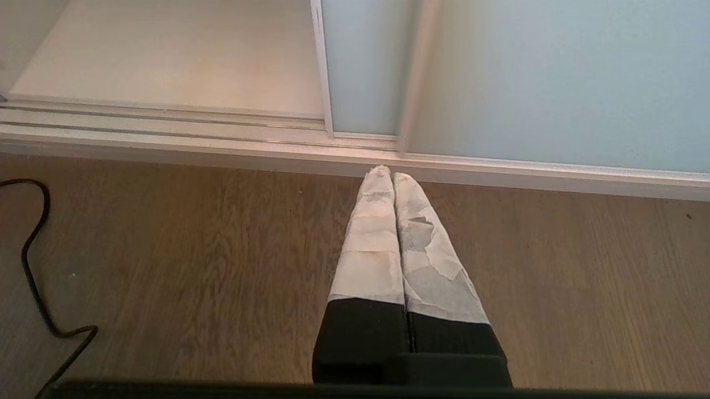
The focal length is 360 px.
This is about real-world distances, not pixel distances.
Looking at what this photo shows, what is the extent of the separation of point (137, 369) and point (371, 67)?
67.1cm

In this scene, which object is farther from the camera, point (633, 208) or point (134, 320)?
point (633, 208)

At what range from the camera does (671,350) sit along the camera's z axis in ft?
2.218

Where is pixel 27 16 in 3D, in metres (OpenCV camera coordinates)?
(-0.778, -0.424, 0.828)

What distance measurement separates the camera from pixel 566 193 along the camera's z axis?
800 millimetres

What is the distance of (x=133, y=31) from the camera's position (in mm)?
891

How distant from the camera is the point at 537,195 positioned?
79.7cm

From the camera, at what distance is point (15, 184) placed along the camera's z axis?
781 mm

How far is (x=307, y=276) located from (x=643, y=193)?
764mm

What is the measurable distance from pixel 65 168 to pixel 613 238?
1232 mm

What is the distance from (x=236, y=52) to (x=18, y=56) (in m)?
0.490

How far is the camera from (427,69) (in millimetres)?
551

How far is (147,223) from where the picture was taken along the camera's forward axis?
0.752 metres

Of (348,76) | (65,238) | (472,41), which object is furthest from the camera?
(65,238)

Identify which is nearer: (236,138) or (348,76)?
(348,76)

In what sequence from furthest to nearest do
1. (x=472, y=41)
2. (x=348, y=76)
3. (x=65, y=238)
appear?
1. (x=65, y=238)
2. (x=348, y=76)
3. (x=472, y=41)

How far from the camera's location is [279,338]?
66.1 cm

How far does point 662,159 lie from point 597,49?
1.226 ft

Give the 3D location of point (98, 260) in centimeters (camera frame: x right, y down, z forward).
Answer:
(-53.0, 12.7, 71.4)

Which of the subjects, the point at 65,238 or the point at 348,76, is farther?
the point at 65,238

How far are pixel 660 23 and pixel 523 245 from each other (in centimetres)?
44.5

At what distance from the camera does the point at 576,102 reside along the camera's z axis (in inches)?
22.33

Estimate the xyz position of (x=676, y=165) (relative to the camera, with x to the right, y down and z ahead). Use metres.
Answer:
(0.631, -0.064, 0.704)
